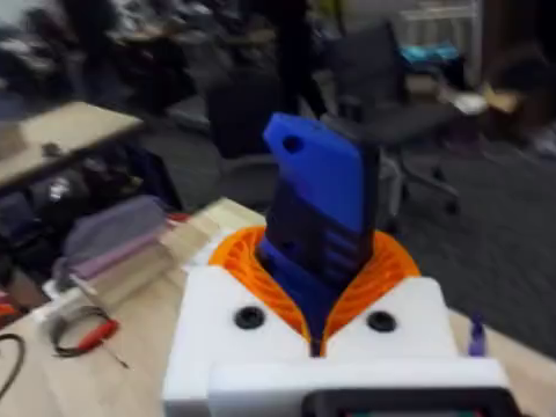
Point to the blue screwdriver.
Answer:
(319, 198)

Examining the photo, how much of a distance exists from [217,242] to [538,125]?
2.98 m

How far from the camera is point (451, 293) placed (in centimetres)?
203.2

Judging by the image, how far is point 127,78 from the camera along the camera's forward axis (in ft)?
15.75

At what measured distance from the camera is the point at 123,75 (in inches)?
190.19

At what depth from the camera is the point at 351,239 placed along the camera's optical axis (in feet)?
0.52

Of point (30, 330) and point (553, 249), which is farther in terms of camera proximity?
point (553, 249)

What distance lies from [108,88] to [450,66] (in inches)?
157.61

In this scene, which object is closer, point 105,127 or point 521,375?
point 521,375

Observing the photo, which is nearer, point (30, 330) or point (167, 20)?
point (30, 330)

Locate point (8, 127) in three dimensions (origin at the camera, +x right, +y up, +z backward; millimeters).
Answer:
(-1347, 406, -2217)

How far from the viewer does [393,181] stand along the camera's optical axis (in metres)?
2.62

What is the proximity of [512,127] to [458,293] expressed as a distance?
1718 mm

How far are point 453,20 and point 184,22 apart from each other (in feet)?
8.40

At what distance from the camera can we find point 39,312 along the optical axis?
2.996ft

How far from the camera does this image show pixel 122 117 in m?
2.42

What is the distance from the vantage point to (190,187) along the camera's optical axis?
3277 millimetres

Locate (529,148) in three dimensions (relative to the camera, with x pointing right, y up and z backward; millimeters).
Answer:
(1853, 440, -2991)
